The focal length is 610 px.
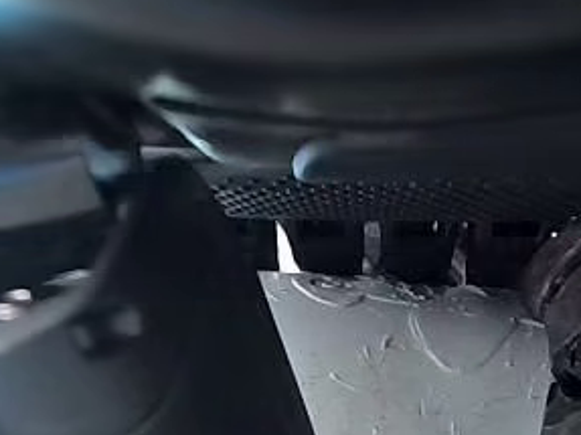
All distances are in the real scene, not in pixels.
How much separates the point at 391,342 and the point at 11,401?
0.056 metres

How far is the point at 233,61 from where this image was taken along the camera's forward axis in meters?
0.051

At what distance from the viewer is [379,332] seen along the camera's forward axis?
9.1 centimetres

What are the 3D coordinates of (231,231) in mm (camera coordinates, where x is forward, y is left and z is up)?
(66, 6, -2)

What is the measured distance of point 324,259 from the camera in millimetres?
100

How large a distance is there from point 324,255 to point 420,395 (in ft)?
0.089

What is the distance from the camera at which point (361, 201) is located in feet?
0.243

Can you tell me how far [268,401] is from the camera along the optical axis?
6.0cm

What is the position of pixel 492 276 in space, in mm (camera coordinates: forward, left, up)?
(94, -32, -9)

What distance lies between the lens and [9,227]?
5.2 cm

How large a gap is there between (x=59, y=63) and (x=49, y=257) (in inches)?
0.58

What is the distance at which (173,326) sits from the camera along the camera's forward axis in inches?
2.05

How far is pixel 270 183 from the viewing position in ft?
0.246

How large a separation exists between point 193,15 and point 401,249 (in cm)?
5.7

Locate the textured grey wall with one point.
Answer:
(424,423)
